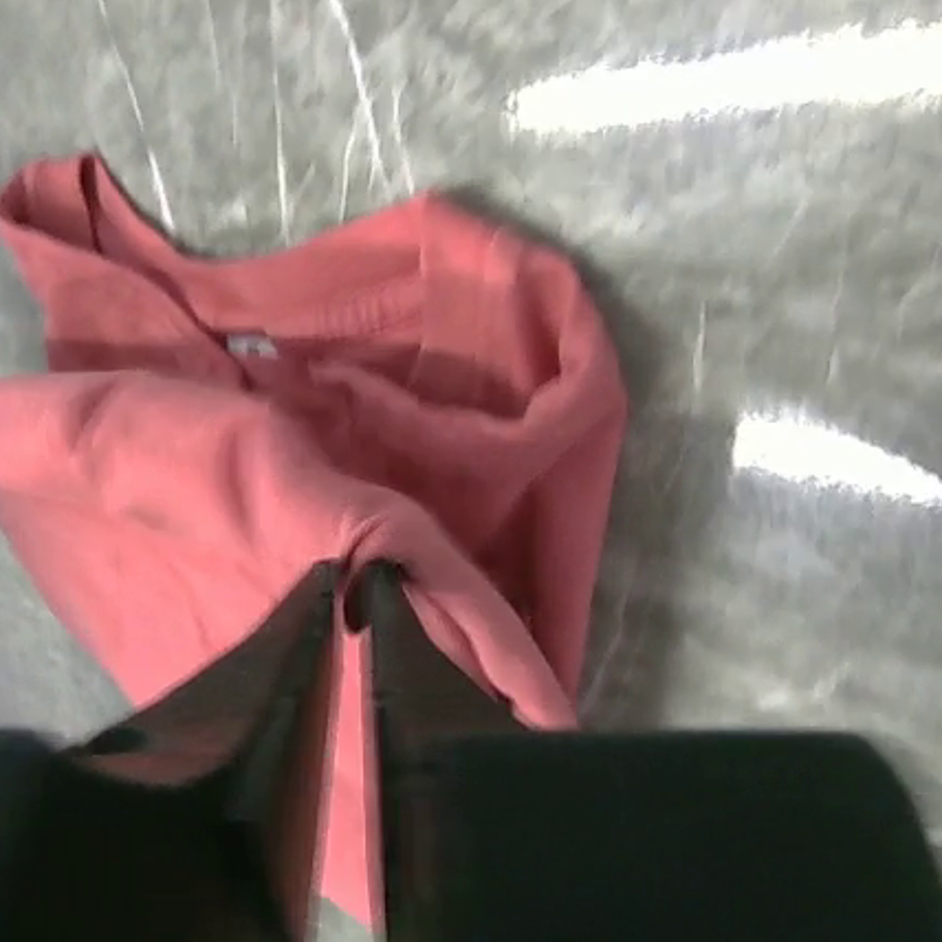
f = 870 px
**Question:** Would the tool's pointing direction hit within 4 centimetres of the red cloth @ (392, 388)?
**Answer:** yes

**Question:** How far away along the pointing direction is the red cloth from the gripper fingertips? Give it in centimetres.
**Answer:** about 6.7 centimetres

